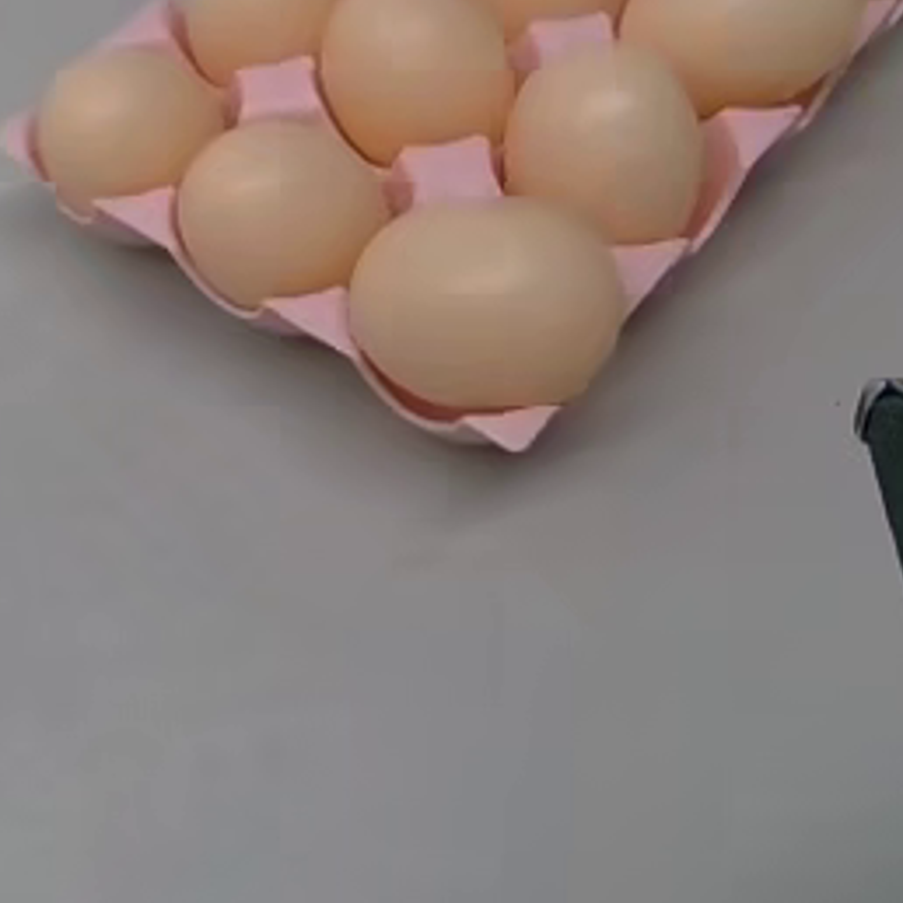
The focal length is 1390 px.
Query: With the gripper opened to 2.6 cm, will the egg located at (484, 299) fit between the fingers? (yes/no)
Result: no
